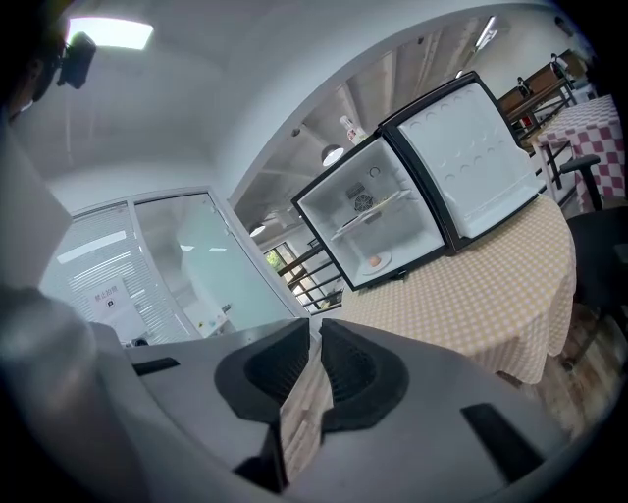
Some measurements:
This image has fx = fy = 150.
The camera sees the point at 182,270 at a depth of 1.26 meters.
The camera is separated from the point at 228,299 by 1.52 meters.
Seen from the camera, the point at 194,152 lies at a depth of 1.70 meters.
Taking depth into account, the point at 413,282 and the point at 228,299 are 1.78 meters apart.
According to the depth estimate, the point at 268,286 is 1.75 meters from the camera.
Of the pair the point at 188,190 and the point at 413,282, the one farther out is the point at 188,190.
